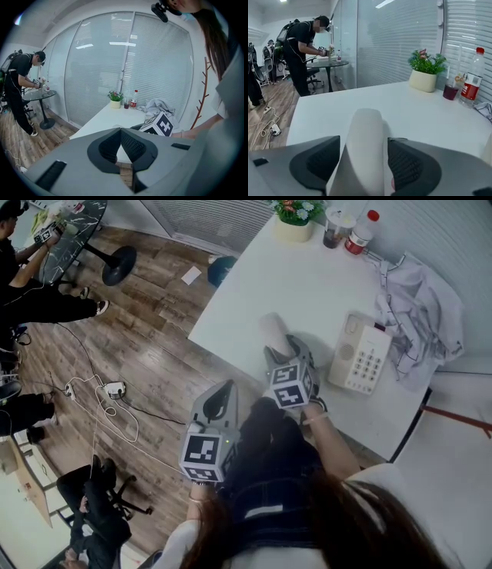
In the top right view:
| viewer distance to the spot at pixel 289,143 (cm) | 11.9 |
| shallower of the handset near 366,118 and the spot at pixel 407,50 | handset near 366,118 |
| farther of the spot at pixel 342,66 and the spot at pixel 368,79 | spot at pixel 342,66 |
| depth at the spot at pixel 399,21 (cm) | 50.3 |
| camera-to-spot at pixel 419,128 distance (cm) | 18.1 |
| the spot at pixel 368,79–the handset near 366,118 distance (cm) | 101.2 |
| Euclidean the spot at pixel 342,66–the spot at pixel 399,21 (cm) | 182.7 |
